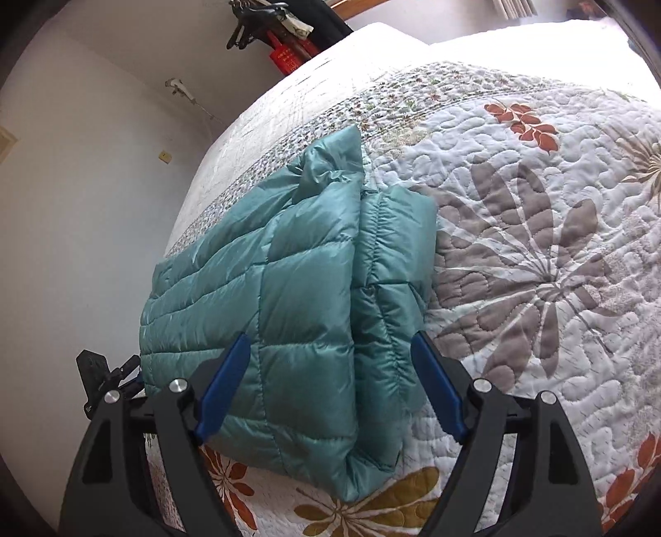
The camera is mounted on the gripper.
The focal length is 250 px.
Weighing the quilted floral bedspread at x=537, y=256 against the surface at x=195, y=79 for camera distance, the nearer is the quilted floral bedspread at x=537, y=256.
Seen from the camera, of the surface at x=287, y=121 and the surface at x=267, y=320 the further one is the surface at x=287, y=121.
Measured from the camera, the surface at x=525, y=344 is 4.4 inches away.
